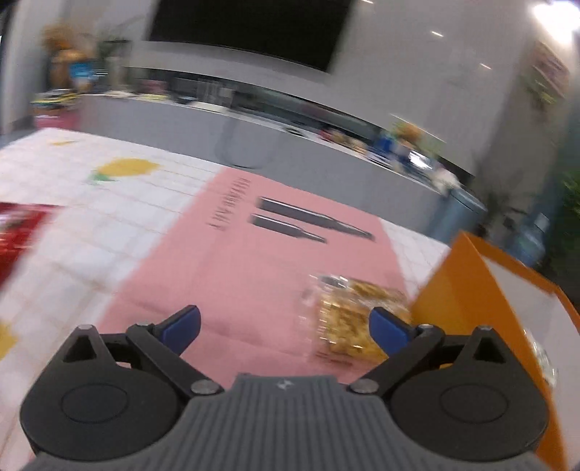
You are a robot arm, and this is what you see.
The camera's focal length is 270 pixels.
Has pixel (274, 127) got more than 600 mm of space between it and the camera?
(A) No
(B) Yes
B
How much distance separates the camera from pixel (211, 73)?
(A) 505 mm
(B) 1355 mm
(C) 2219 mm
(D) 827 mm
B
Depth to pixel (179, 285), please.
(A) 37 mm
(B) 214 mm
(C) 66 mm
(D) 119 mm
B
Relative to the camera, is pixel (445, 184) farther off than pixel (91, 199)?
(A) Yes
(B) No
A
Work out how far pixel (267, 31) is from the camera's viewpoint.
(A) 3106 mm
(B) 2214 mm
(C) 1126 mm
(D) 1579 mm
C
